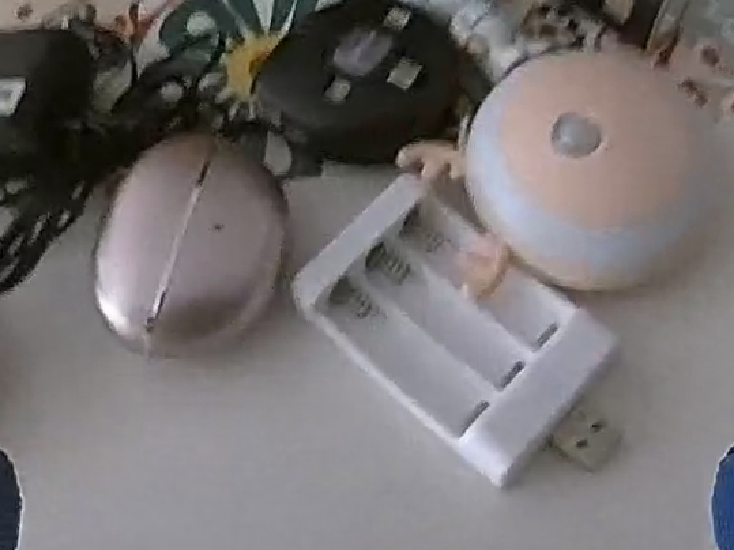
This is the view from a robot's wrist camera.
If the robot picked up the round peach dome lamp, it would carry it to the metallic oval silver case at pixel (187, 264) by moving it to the left in the frame.
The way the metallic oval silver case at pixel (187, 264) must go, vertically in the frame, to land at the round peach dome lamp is up.
